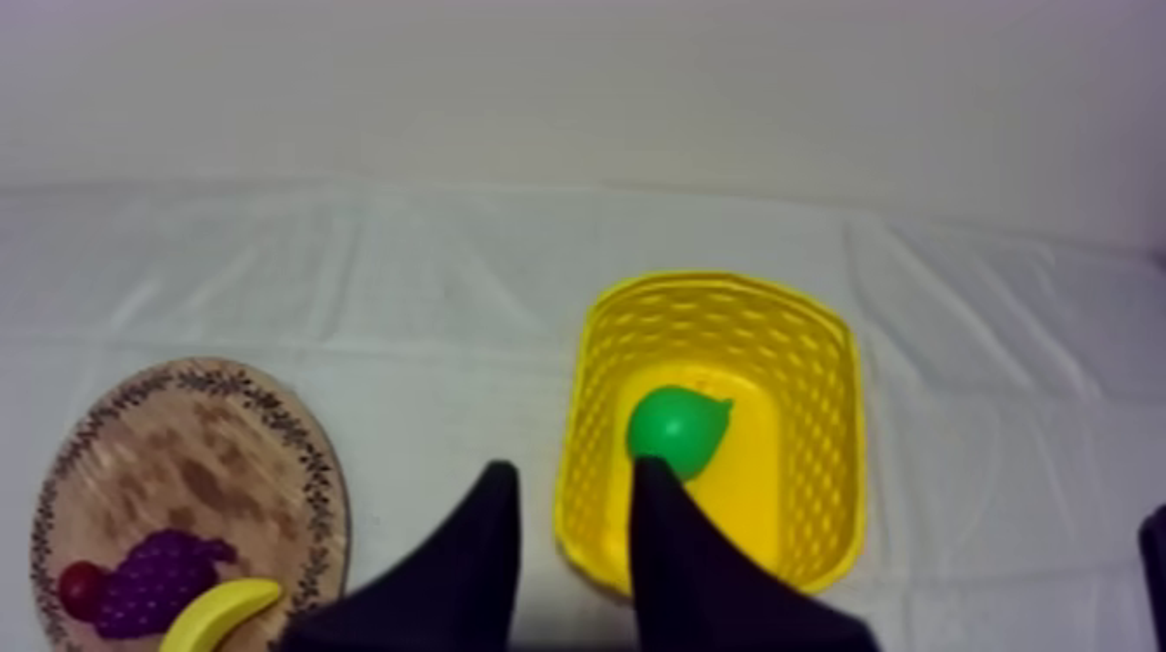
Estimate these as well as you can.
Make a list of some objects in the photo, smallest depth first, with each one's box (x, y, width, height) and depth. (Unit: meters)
- red toy fruit: [57, 562, 51, 61], 0.354 m
- yellow toy banana: [160, 577, 121, 75], 0.369 m
- purple toy grapes: [94, 529, 142, 111], 0.370 m
- green toy fruit: [628, 387, 104, 95], 0.438 m
- round wooden plate: [31, 359, 318, 293], 0.461 m
- yellow plastic basket: [554, 272, 310, 323], 0.464 m

